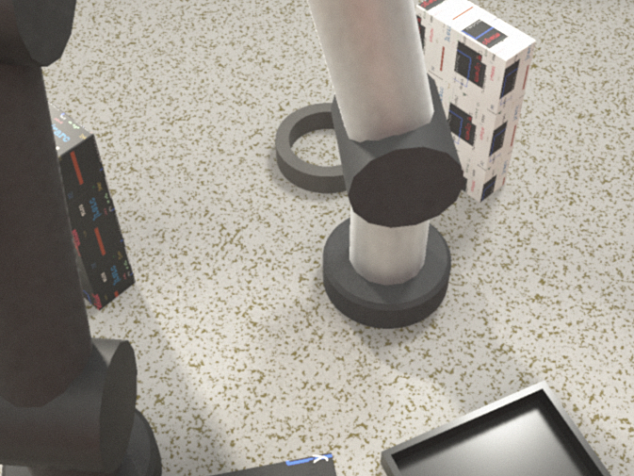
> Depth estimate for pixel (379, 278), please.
0.750m
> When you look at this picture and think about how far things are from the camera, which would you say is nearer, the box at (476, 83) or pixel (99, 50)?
the box at (476, 83)
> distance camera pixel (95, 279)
0.756m
